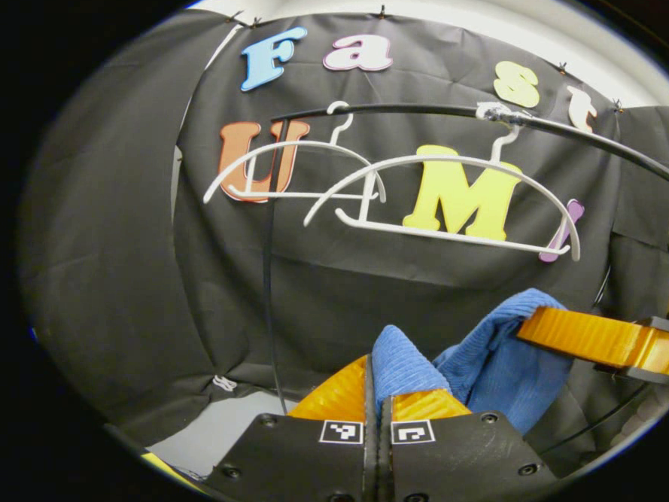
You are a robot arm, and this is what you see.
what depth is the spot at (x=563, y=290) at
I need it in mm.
524 mm
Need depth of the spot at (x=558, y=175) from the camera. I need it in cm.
46.1 cm
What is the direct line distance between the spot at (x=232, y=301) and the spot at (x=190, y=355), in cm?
34.7 cm
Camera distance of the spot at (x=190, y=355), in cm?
75.4 cm
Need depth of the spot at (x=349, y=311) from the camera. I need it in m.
0.714 m
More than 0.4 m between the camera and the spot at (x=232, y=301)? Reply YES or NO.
YES
